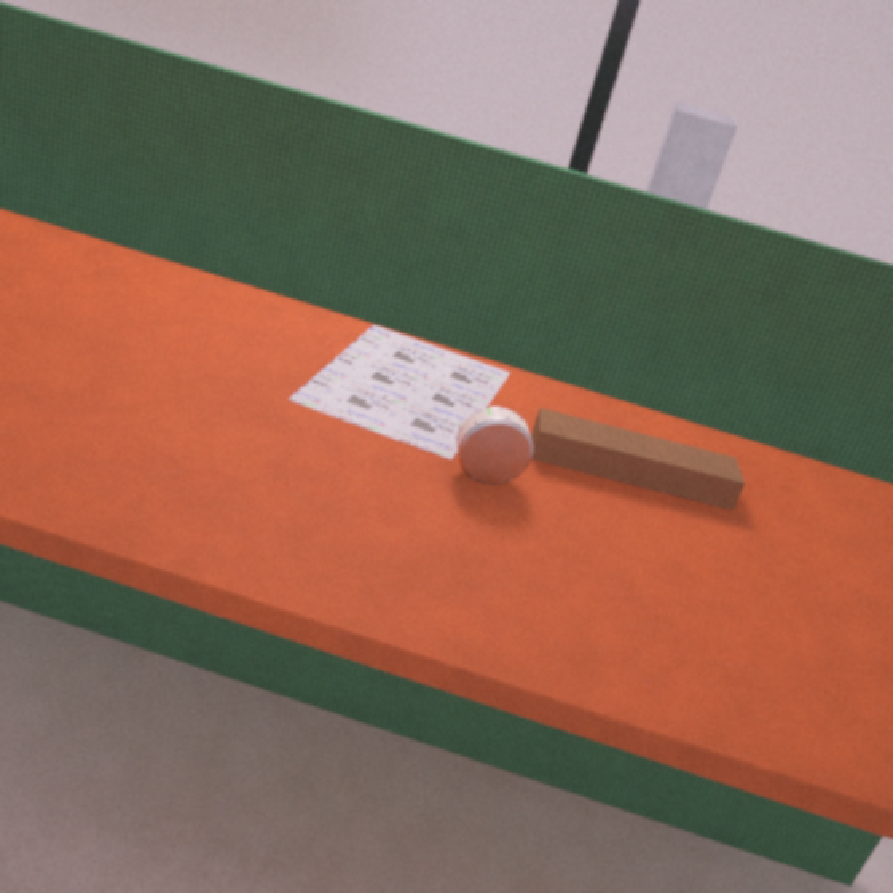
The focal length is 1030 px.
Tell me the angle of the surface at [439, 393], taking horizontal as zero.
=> 0 degrees.
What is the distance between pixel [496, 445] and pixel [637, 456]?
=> 0.196 meters.
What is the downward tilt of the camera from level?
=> 28 degrees.
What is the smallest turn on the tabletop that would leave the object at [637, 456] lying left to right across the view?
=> 5 degrees.
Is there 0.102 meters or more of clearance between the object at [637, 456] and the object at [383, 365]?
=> No.
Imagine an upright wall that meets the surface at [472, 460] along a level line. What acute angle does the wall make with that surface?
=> 1 degree.
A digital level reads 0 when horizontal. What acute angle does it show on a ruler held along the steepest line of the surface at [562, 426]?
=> 0 degrees.
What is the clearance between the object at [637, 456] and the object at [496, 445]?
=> 0.051 meters.
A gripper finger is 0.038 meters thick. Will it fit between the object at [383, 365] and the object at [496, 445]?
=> No.
